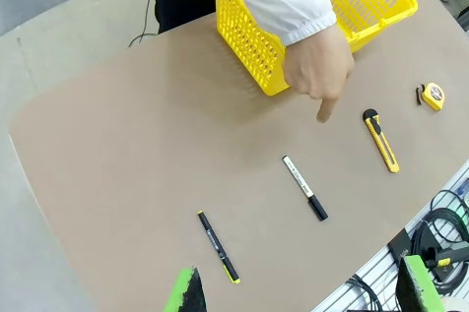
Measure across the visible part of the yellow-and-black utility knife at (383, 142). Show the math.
Real size ≈ 14.3 cm
Edges: (367, 110), (398, 171)
Size in pixels = √((398 − 367)² + (171 − 110)²) = 68 px
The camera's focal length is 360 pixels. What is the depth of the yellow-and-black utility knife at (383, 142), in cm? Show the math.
Distance from the camera = focal length × real size ÷ size in pixels = 360 × 14.3 ÷ 68 = 75.7 cm
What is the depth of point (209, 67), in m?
0.669
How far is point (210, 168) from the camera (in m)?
0.611
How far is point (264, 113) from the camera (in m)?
0.672
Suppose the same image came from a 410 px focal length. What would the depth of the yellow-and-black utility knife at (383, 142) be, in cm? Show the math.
Distance from the camera = focal length × real size ÷ size in pixels = 410 × 14.3 ÷ 68 = 86.2 cm
